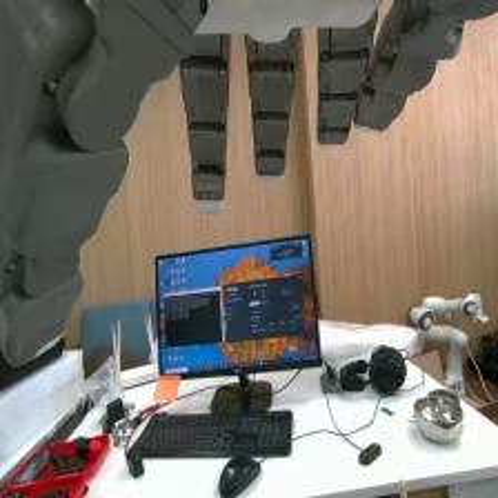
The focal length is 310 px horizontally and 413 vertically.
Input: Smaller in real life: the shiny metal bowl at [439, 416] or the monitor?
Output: the shiny metal bowl
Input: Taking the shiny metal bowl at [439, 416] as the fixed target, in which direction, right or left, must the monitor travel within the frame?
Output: right
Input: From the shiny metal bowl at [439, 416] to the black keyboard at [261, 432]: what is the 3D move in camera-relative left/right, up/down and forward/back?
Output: left: 43.0 centimetres, then down: 7.2 centimetres, then forward: 9.8 centimetres
